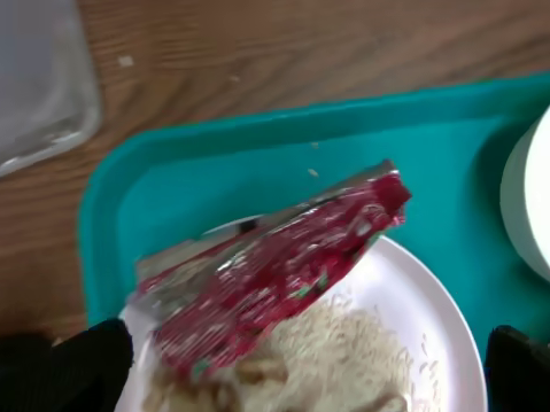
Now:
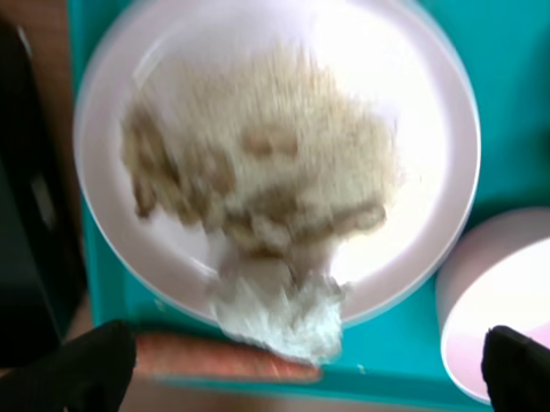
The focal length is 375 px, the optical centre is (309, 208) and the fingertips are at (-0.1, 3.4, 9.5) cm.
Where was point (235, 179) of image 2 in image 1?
[245, 411]
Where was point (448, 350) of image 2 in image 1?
out of view
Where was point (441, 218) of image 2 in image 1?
[462, 383]
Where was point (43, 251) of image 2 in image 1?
out of view
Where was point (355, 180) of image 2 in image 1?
[362, 378]
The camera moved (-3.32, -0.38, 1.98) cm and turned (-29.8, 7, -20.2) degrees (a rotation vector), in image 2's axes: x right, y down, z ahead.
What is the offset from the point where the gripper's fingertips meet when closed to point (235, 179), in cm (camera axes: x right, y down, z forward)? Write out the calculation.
Match in image 1: (245, 411)
Lens distortion: small
With the camera's turn undone = (245, 411) rotated by (29.8, -7, 20.2) degrees = (177, 167)
Disparity in x = 177 − 235 = -58 px
Pixels from centre = 177 − 309 = -132 px
Depth = (focal length × move right − pixels from centre × move ahead) ÷ disparity = (375 × (-3.32) − (-132) × 1.98) ÷ (-58) = (-1245 − (-261.36)) ÷ (-58) = -983.64 ÷ (-58) = 17.0 cm
Right of the camera = (x − centre x) × depth ÷ focal length = (235 − 309) × 17.0 ÷ 375 = -3.4 cm
Down from the camera = (y − centre y) × depth ÷ focal length = (179 − 208) × 17.0 ÷ 375 = -1.3 cm
Offset = (right, down, depth) − fingertips = (-3.4, -1.3, 17.0) − (-0.1, 3.4, 9.5) = (-3.3, -4.7, 7.5) cm
Between the fingers? no
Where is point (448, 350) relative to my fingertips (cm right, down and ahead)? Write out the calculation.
Match in image 1: out of view, so can't triangulate
Estimated depth ≈ 20.1 cm
Right of the camera = (x − centre x) × depth ÷ focal length = (448 − 309) × 20.1 ÷ 375 = 7.5 cm
Down from the camera = (y − centre y) × depth ÷ focal length = (350 − 208) × 20.1 ÷ 375 = 7.6 cm
Offset = (right, down, depth) − fingertips = (7.5, 7.6, 20.1) − (-0.1, 3.4, 9.5) = (7.6, 4.2, 10.6) cm
Between the fingers? no
